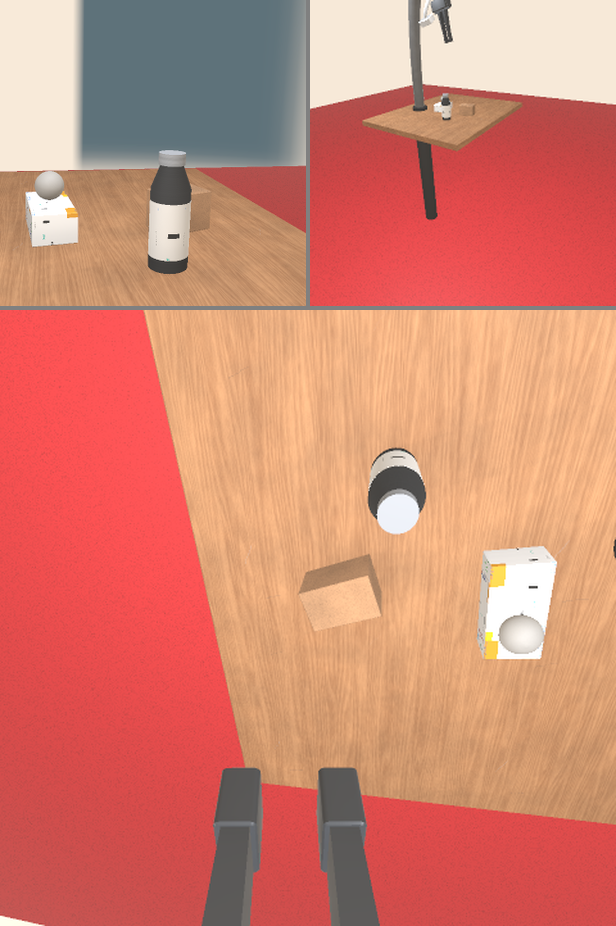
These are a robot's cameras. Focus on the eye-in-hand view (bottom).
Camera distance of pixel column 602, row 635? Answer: About 18.8 inches.
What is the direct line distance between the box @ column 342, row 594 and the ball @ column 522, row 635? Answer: About 6.9 inches.
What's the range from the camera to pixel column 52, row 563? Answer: About 62.8 inches.
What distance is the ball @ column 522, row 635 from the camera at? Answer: About 16.0 inches.
